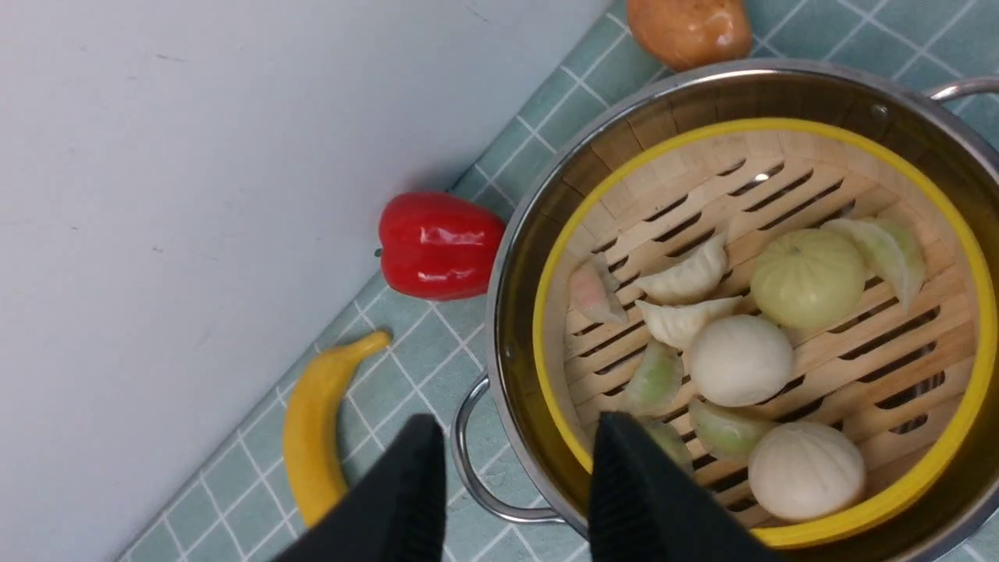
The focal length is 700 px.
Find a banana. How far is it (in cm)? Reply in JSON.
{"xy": [317, 481], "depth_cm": 47.9}
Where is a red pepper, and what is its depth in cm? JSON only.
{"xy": [439, 231], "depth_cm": 43.8}
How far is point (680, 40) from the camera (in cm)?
41.4
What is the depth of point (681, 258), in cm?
39.8
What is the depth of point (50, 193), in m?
0.293
